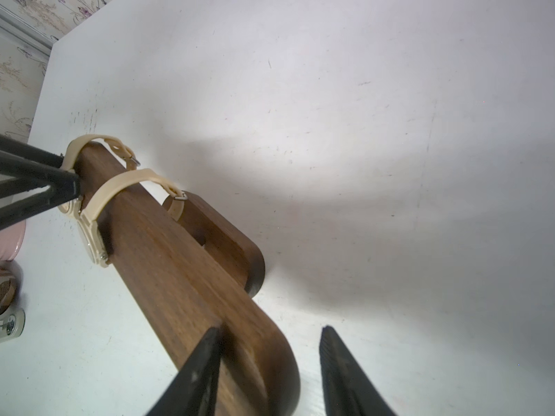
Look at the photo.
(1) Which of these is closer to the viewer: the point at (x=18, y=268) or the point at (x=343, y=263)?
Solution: The point at (x=343, y=263).
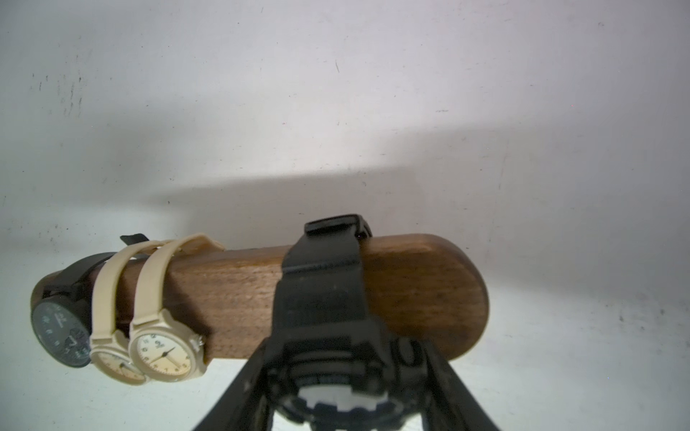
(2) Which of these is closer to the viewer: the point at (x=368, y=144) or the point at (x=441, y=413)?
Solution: The point at (x=441, y=413).
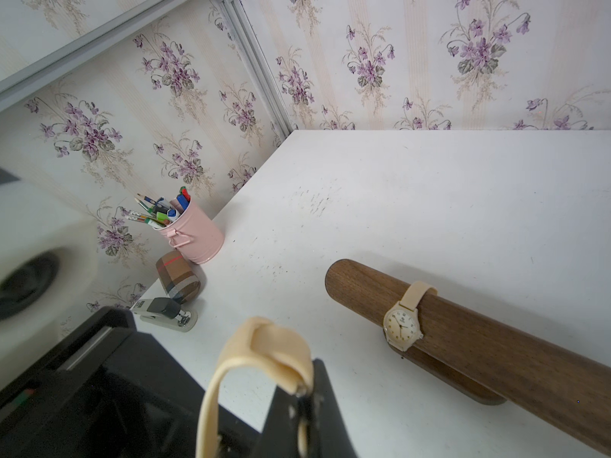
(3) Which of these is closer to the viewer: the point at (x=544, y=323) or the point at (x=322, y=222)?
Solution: The point at (x=544, y=323).
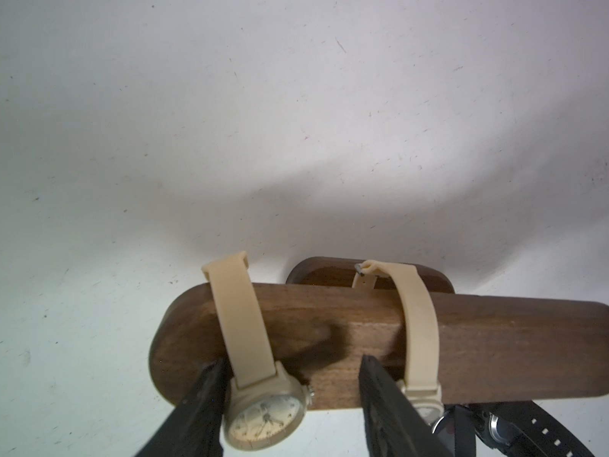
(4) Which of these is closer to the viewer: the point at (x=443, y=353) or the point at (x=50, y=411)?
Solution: The point at (x=443, y=353).
